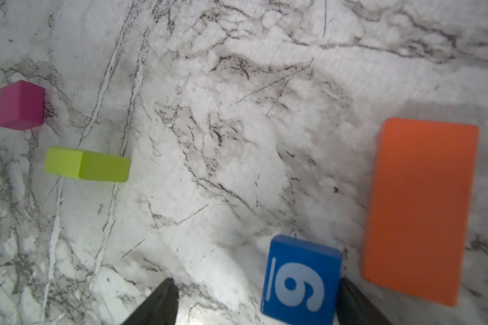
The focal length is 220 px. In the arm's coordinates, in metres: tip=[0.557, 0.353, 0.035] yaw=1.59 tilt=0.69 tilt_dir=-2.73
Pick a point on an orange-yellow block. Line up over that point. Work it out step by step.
Orange-yellow block: at (416, 226)
Going straight down, the gripper lands at: (255, 291)
Gap right in the picture ≈ 0.062 m
Gap up in the picture ≈ 0.027 m
Picture right, in the arm's axes = (cos(yaw), sin(yaw)) = (cos(1.59), sin(1.59)) = (-0.019, 1.000)
Picture up, in the arm's axes = (-sin(yaw), cos(yaw)) = (-1.000, -0.019)
Move = gap right × picture right + gap up × picture up = 0.062 × (-0.019, 1.000) + 0.027 × (-1.000, -0.019) = (-0.028, 0.061) m
New position = tip + move = (0.557, 0.353) + (-0.028, 0.061) = (0.529, 0.414) m
Distance to move = √((-0.028)² + 0.061²) = 0.067 m
Lined up already (within 0.02 m)? 0.067 ≥ 0.02, so no
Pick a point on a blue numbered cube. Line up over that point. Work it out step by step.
Blue numbered cube: at (303, 277)
Going straight down, the gripper lands at: (255, 291)
Gap right in the picture ≈ 0.020 m
Gap up in the picture ≈ 0.008 m
Picture right, in the arm's axes = (cos(yaw), sin(yaw)) = (cos(1.59), sin(1.59)) = (-0.019, 1.000)
Picture up, in the arm's axes = (-sin(yaw), cos(yaw)) = (-1.000, -0.019)
Move = gap right × picture right + gap up × picture up = 0.020 × (-0.019, 1.000) + 0.008 × (-1.000, -0.019) = (-0.008, 0.020) m
New position = tip + move = (0.557, 0.353) + (-0.008, 0.020) = (0.549, 0.373) m
Distance to move = √((-0.008)² + 0.020²) = 0.022 m
Lined up already (within 0.02 m)? 0.022 ≥ 0.02, so no
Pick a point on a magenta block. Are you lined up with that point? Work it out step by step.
Magenta block: at (21, 96)
Going straight down, the gripper lands at: (255, 291)
Gap right in the picture ≈ -0.189 m
Gap up in the picture ≈ 0.114 m
Picture right, in the arm's axes = (cos(yaw), sin(yaw)) = (cos(1.59), sin(1.59)) = (-0.019, 1.000)
Picture up, in the arm's axes = (-sin(yaw), cos(yaw)) = (-1.000, -0.019)
Move = gap right × picture right + gap up × picture up = -0.189 × (-0.019, 1.000) + 0.114 × (-1.000, -0.019) = (-0.110, -0.191) m
New position = tip + move = (0.557, 0.353) + (-0.110, -0.191) = (0.447, 0.162) m
Distance to move = √((-0.110)² + (-0.191)²) = 0.220 m
Lined up (within 0.02 m)? 0.220 ≥ 0.02, so no
